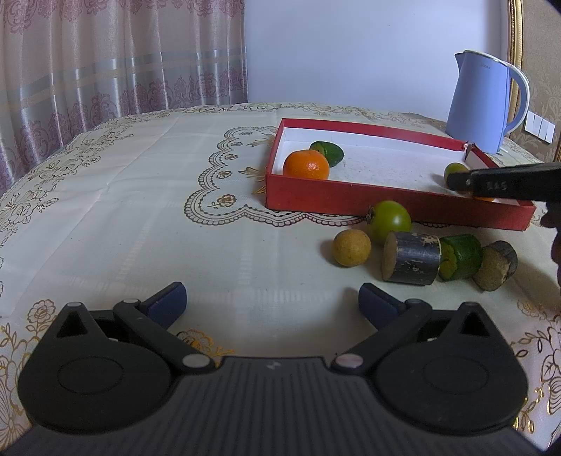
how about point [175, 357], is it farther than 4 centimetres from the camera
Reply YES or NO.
YES
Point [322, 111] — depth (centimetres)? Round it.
I'd say 54 centimetres.
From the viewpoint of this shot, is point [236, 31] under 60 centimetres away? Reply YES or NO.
NO
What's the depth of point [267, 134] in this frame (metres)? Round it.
Point [267, 134] sits about 0.40 metres away.
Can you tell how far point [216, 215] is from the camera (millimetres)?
Around 220 millimetres.
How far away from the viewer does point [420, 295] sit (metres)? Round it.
0.15 metres or so.
